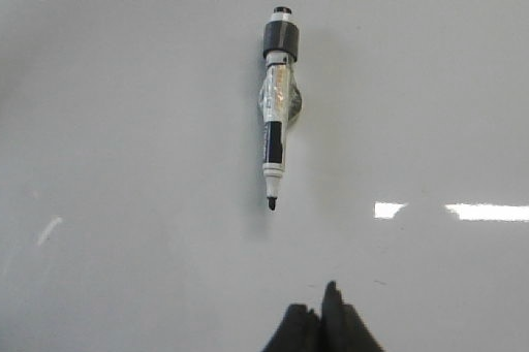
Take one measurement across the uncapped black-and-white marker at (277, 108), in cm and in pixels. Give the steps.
True span ≈ 3.0 cm
Edges: (259, 108), (301, 108)
Span in pixels = 301 - 259 = 42 px
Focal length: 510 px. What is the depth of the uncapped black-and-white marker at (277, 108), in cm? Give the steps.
Distance = focal length * true span / span in pixels = 510 * 3.0 / 42 = 36.4 cm
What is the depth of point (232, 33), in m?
0.36
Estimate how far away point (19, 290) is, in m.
0.36
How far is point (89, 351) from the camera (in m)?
0.36
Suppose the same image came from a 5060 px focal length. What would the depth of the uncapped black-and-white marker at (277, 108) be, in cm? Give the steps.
Distance = focal length * true span / span in pixels = 5060 * 3.0 / 42 = 361.4 cm
